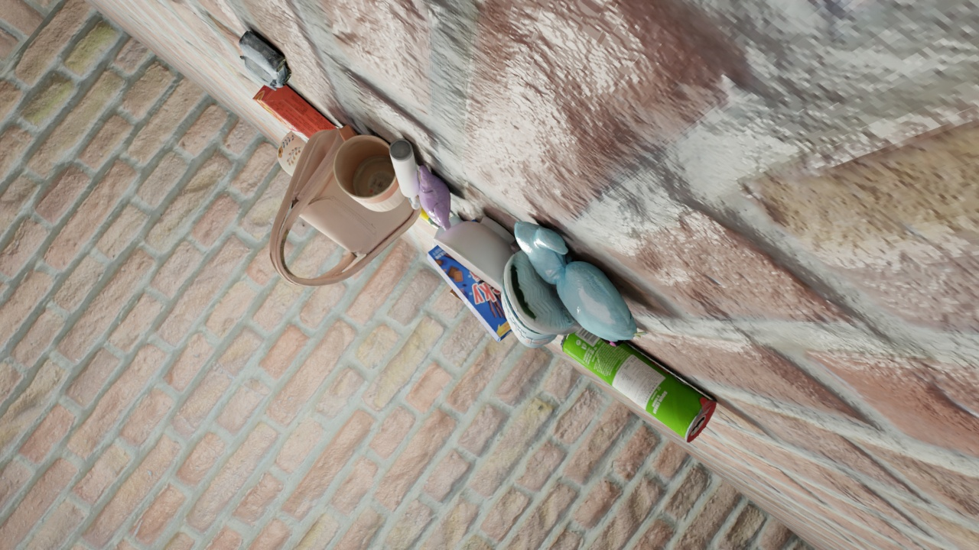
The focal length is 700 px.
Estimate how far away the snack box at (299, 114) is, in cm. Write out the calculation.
Edge pixels: (263, 86), (318, 132)
Real span parallel to the image plane ≈ 11.3 cm
Span in the image = √((318 − 263)² + (132 − 86)²) = 72 px
Distance from the camera = focal length × real span ÷ span in the image = 700 × 11.3 ÷ 72 = 109.9 cm
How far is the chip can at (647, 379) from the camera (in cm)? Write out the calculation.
Edge pixels: (576, 331), (706, 425)
Real span parallel to the image plane ≈ 23.9 cm
Span in the image = √((706 − 576)² + (425 − 331)²) = 160 px
Distance from the camera = focal length × real span ÷ span in the image = 700 × 23.9 ÷ 160 = 104.6 cm
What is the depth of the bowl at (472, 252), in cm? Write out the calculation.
Edge pixels: (436, 233), (502, 284)
Real span parallel to the image plane ≈ 10.7 cm
Span in the image = √((502 − 436)² + (284 − 233)²) = 83 px
Distance from the camera = focal length × real span ÷ span in the image = 700 × 10.7 ÷ 83 = 90.2 cm
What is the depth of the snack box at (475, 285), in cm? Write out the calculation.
Edge pixels: (434, 238), (509, 325)
Real span parallel to the image plane ≈ 15.9 cm
Span in the image = √((509 − 434)² + (325 − 238)²) = 115 px
Distance from the camera = focal length × real span ÷ span in the image = 700 × 15.9 ÷ 115 = 96.8 cm
